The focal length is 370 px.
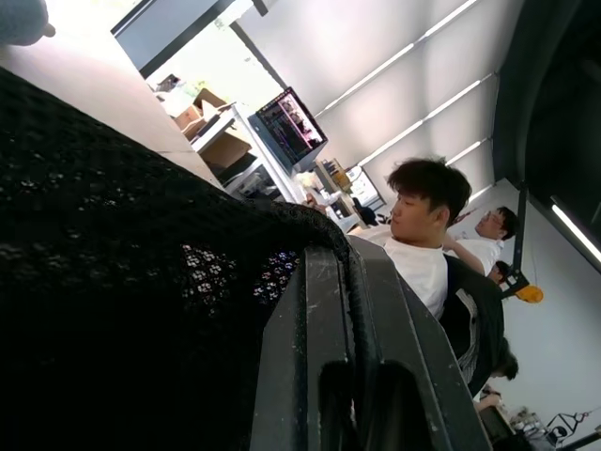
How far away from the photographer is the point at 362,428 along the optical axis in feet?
0.202

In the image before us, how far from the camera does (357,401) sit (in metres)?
0.061

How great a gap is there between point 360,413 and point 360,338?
12 mm

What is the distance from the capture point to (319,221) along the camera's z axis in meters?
0.093

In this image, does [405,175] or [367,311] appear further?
[405,175]

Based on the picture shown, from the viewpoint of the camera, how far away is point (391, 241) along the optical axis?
1.016 m

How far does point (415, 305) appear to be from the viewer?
0.240 ft

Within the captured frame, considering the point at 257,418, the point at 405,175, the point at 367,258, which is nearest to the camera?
the point at 257,418

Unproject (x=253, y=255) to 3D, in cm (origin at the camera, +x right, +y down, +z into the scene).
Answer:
(-1.4, 0.8, 10.3)

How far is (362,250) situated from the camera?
3.34 inches

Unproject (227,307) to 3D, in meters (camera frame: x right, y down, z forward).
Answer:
(-0.022, 0.024, 0.112)

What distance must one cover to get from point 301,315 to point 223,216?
0.045m

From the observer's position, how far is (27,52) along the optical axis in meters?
0.413

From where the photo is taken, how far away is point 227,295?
111mm

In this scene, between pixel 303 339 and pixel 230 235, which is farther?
pixel 230 235

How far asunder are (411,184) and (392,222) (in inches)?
4.71

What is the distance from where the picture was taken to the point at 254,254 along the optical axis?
102mm

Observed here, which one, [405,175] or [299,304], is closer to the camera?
[299,304]

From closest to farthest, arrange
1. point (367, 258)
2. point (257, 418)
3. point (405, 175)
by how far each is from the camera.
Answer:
point (257, 418), point (367, 258), point (405, 175)

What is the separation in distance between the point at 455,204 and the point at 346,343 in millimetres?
1002

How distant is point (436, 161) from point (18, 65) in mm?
888

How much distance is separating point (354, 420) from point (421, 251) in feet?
3.194

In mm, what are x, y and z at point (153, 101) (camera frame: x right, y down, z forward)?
(-279, -234, 694)
